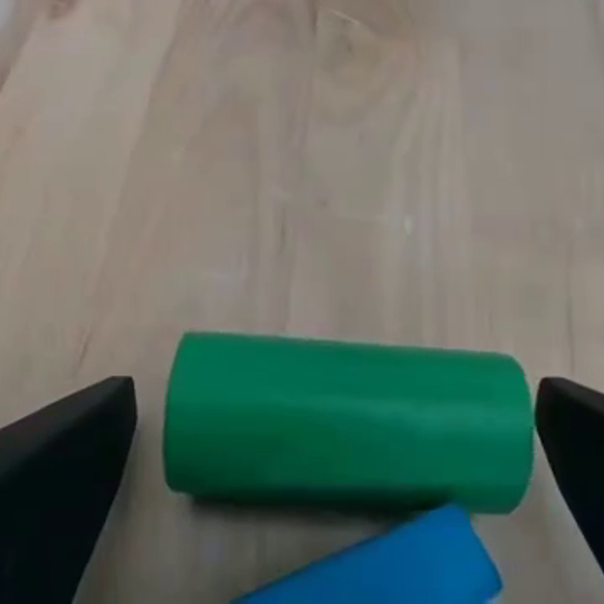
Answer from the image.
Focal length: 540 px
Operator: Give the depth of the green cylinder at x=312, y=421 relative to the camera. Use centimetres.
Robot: Roughly 9.1 centimetres.
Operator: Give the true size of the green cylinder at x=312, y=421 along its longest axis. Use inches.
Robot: Around 2.4 inches, longest side.
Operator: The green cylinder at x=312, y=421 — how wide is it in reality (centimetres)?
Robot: Probably around 2.8 centimetres.
